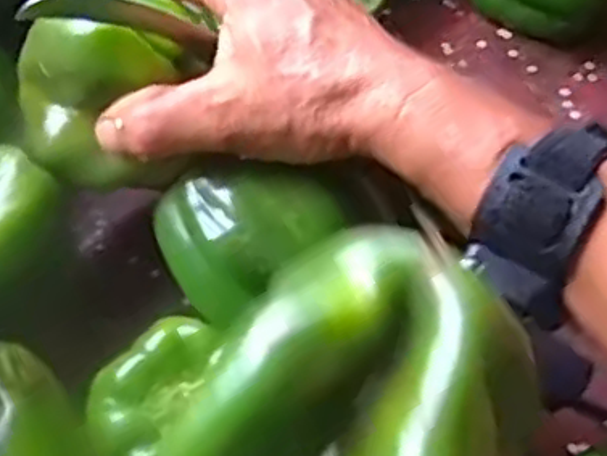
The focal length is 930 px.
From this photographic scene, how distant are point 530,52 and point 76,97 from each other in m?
0.280

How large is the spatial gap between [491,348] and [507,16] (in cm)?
31.8

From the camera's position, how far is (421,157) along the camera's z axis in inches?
13.51

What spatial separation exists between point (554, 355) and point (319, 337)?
110 millimetres

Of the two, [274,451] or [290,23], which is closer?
[274,451]

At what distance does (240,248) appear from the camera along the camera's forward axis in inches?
14.83

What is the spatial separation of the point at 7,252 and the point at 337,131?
0.146 m

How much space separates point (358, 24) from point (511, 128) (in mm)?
78

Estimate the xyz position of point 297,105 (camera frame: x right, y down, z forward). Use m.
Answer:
(-0.003, -0.047, 0.354)

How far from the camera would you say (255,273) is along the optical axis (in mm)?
375

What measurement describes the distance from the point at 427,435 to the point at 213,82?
170 millimetres

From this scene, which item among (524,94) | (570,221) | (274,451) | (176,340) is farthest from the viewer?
(524,94)

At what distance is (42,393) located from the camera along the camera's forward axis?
0.360m

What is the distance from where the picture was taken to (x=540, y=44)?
0.544 m

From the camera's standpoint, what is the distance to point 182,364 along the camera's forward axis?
355mm

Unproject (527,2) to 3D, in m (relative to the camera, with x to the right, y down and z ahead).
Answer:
(0.124, -0.126, 0.520)

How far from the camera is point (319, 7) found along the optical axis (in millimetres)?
368

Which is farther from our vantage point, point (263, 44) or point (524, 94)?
point (524, 94)

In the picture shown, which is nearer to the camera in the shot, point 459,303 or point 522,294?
point 459,303

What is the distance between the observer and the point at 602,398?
350 mm

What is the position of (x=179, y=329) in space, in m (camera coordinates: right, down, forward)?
(-0.048, 0.039, 0.359)

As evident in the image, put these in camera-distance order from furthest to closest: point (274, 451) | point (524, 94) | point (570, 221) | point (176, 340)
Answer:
point (524, 94) → point (176, 340) → point (570, 221) → point (274, 451)

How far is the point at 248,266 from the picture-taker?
1.232ft
